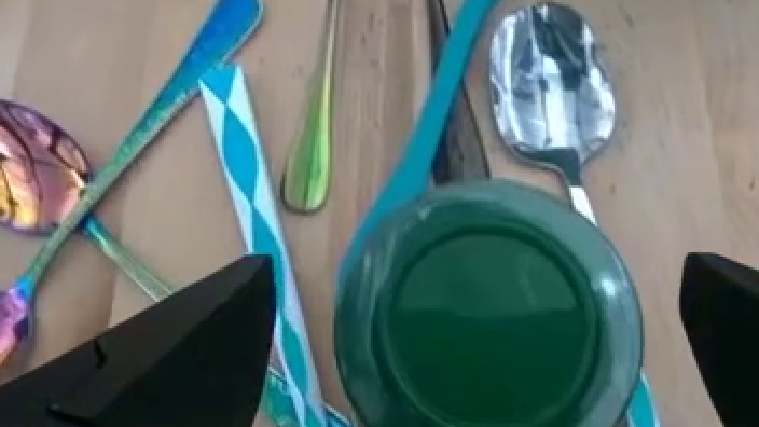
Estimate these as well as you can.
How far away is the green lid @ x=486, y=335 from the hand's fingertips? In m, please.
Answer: 0.011 m.
